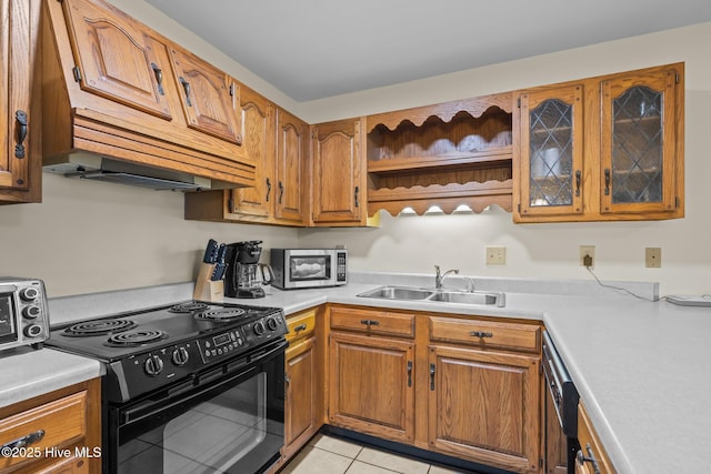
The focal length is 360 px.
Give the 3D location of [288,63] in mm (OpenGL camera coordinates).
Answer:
(-449, 1157, -2395)

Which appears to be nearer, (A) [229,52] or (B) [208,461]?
(B) [208,461]

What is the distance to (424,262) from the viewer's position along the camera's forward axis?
261cm

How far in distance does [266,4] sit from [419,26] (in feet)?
2.69

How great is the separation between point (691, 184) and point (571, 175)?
0.66 m

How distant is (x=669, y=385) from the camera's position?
2.78 ft

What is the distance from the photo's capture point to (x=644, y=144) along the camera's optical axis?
1.84m

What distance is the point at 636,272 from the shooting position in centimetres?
209

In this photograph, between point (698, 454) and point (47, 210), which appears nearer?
point (698, 454)

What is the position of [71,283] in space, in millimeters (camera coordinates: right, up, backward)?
(-1211, -199, -1531)

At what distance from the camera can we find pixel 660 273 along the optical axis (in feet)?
6.70

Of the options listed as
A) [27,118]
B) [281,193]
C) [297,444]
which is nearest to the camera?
[27,118]

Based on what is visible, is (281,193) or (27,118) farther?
(281,193)

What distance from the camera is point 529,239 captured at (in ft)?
7.68

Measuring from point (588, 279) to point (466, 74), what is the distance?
156cm

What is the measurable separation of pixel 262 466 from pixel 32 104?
5.41 ft

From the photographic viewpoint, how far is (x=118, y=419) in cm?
104

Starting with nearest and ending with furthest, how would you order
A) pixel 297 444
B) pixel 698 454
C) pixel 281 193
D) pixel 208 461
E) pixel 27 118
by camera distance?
pixel 698 454 < pixel 27 118 < pixel 208 461 < pixel 297 444 < pixel 281 193

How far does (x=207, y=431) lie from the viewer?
134 cm

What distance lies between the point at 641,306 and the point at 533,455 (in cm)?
92

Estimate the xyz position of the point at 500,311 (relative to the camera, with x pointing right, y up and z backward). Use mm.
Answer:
(713, -366, -1766)

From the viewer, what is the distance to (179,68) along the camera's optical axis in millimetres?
1601

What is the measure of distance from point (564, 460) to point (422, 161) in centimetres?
173
